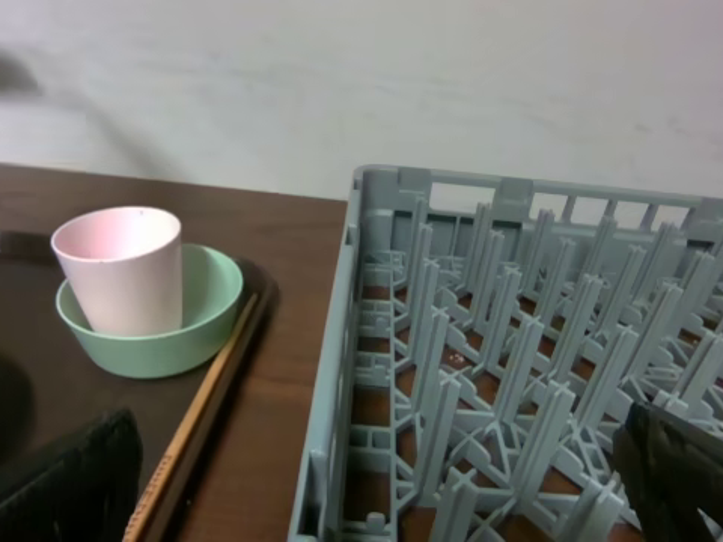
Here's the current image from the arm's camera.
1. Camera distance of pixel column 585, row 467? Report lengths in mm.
~273 mm.
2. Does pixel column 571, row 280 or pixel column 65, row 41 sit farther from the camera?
Pixel column 65, row 41.
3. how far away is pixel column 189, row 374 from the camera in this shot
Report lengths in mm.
~330 mm.
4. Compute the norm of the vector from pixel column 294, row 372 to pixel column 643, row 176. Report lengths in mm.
~474 mm.
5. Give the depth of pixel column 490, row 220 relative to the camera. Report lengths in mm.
~448 mm.
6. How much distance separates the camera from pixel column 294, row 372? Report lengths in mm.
~341 mm.
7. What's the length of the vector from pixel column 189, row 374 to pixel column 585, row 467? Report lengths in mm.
~252 mm.
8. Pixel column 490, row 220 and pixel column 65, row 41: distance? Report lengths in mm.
~514 mm.
